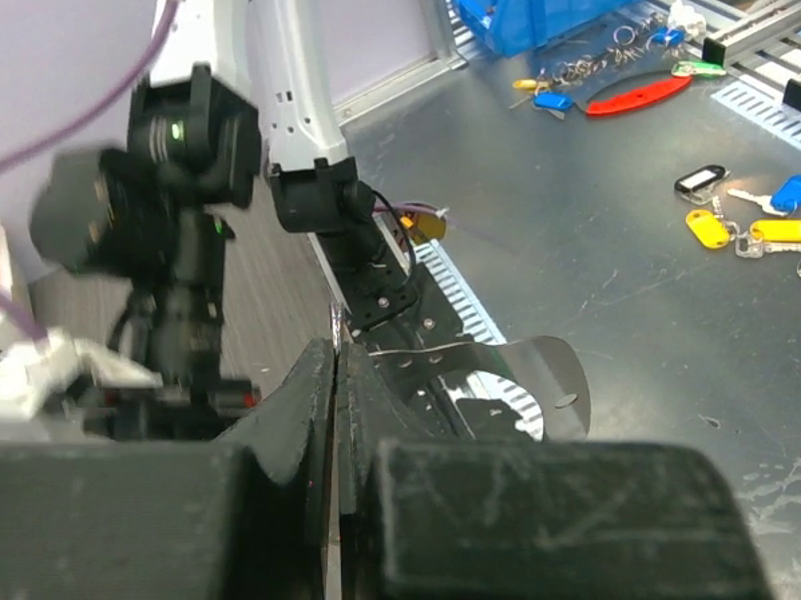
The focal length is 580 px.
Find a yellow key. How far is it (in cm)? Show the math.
Position in the image: (706, 226)
Endpoints: (694, 210), (722, 247)
Size in pixels = √((722 - 694)² + (247 - 210)²) = 46 px
Actual size ≈ 4.4 cm
Depth = focal length × actual size / size in pixels = 580 × 4.4 / 46 = 55.5 cm
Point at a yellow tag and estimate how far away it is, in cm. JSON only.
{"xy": [789, 231], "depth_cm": 49.4}
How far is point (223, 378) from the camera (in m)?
0.353
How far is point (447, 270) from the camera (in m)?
0.604
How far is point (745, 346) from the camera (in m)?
0.452
